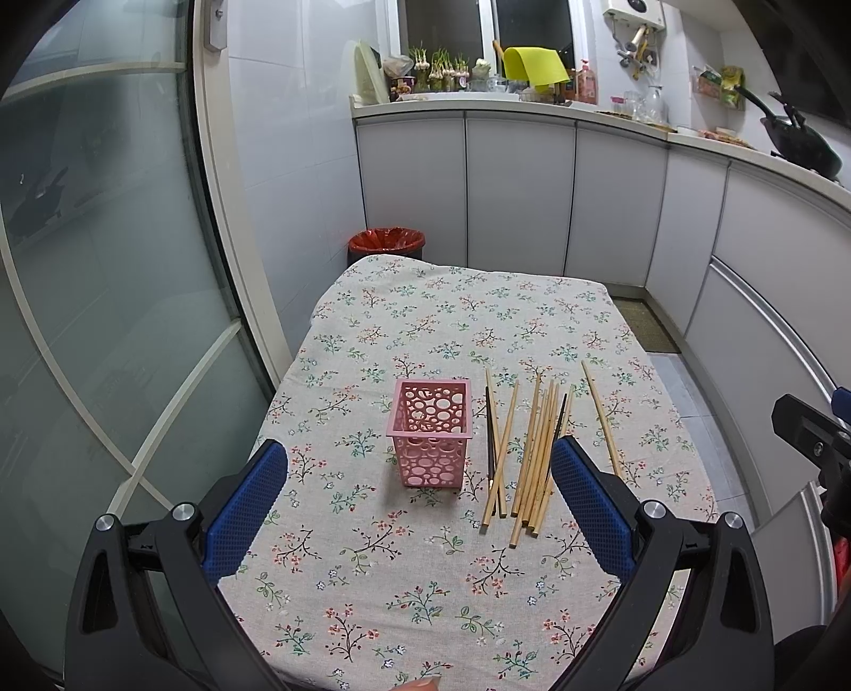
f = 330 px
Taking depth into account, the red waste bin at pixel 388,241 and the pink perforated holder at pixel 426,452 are 99.0 cm apart.
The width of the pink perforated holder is 7.6 cm.
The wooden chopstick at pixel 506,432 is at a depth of 39.5 cm.
